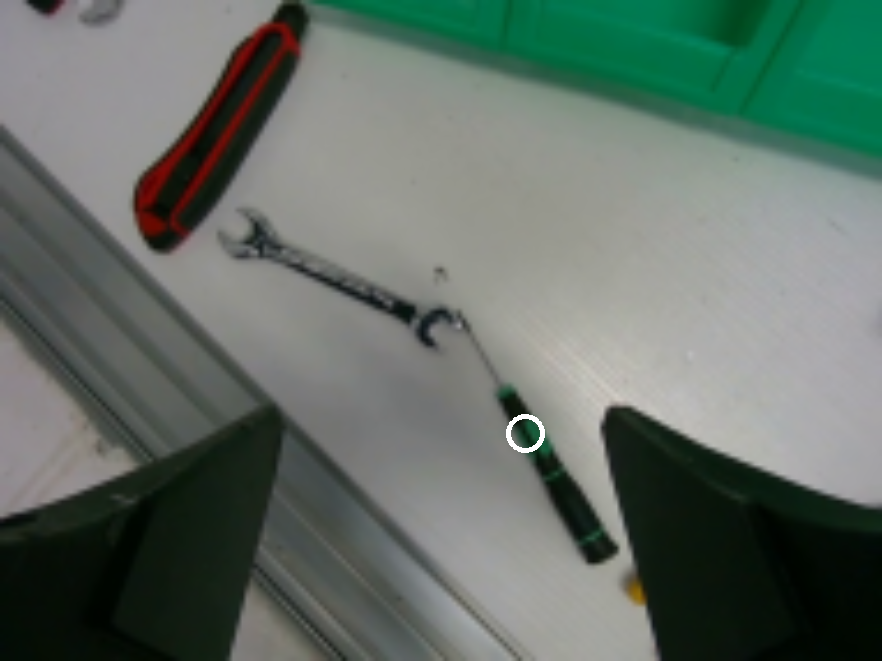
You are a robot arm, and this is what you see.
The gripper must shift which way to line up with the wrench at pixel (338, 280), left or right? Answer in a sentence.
With respect to the fingers, the wrench at pixel (338, 280) is located on the left.
